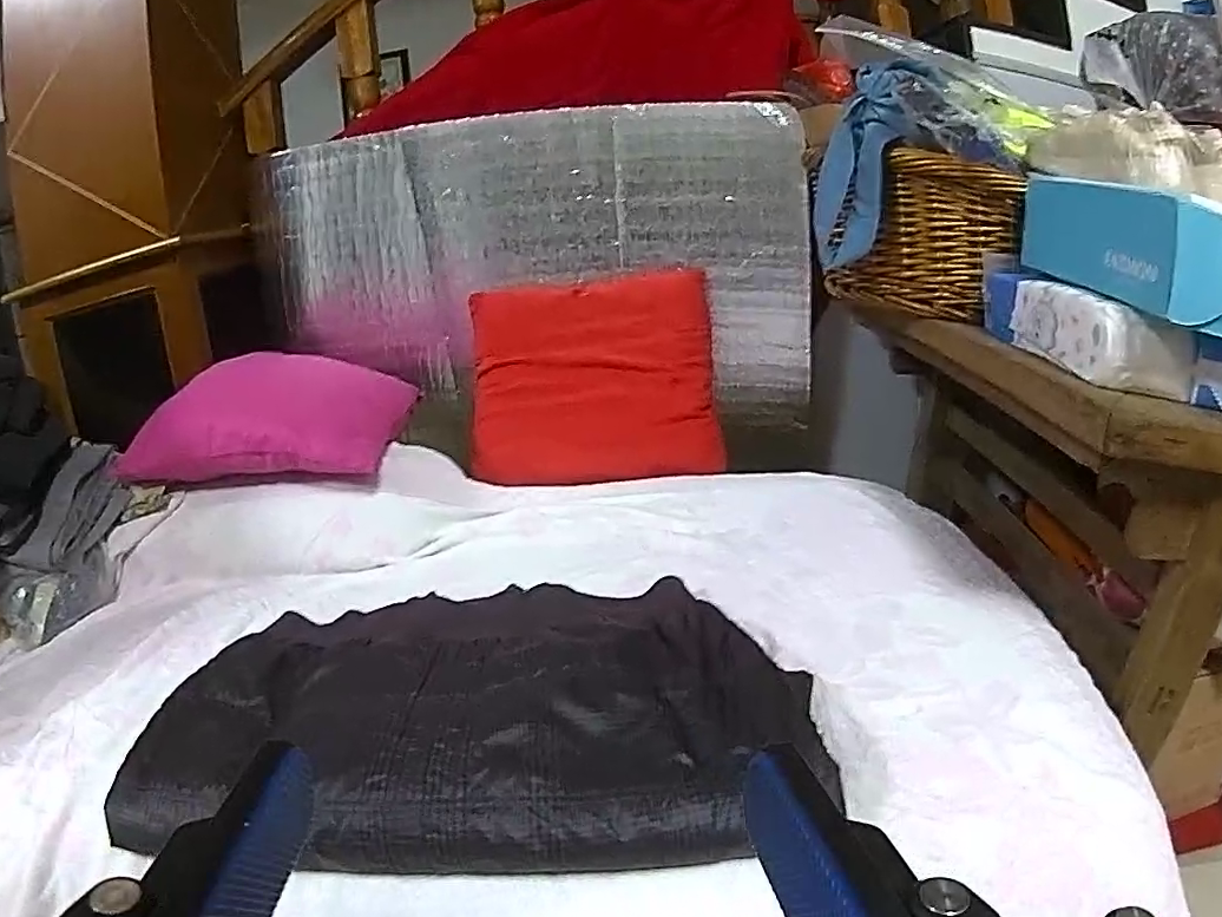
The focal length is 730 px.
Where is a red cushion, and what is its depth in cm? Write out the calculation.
Location: (590, 378)
Edge pixels: (475, 388), (712, 370)
Size in pixels = √((712 − 475)² + (388 − 370)²) = 238 px
Physical size ≈ 39.9 cm
Distance from the camera = focal length × physical size ÷ size in pixels = 730 × 39.9 ÷ 238 = 122.4 cm
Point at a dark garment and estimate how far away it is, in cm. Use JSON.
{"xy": [524, 729], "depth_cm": 55.1}
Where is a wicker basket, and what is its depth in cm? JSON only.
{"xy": [951, 213], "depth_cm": 71.1}
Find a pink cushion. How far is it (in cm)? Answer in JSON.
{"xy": [256, 416], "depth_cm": 93.9}
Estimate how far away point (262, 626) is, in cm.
79.6
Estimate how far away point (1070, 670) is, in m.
0.563
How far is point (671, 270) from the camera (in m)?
1.197
